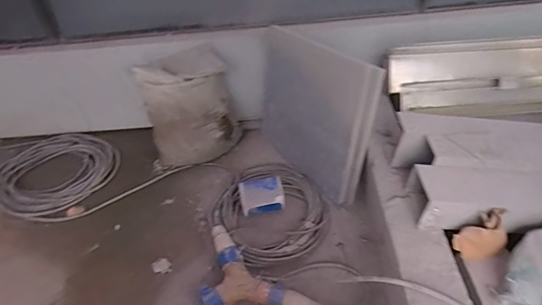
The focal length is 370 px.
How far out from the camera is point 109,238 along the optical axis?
114.3 cm

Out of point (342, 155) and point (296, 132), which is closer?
point (342, 155)

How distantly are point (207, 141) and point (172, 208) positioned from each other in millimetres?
256

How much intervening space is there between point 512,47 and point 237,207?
0.957 meters

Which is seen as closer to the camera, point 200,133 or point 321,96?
point 321,96

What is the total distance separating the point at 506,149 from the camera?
81.5 centimetres

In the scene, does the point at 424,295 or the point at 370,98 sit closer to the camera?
the point at 424,295

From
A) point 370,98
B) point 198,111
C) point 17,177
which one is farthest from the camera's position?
point 17,177

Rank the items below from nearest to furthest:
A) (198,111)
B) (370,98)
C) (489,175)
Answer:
1. (489,175)
2. (370,98)
3. (198,111)

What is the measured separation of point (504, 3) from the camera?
1.185 meters

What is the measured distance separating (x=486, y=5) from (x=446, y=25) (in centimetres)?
12.7

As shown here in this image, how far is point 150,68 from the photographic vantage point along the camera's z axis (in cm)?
114.9

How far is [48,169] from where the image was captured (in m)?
1.424

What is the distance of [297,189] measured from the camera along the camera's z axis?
1202 mm

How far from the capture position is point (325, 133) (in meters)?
1.098

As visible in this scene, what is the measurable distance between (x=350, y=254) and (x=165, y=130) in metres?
0.738

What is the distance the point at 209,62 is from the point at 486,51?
0.894m

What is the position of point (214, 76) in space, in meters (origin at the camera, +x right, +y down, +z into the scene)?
(-0.185, -0.248, 1.233)

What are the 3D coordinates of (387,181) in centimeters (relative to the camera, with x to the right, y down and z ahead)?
(27.9, 7.1, 88.2)

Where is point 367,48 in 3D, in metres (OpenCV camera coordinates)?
(0.349, -0.374, 1.342)

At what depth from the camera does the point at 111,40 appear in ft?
4.374

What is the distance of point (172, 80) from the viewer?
3.810 feet

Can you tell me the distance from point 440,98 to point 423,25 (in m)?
0.332
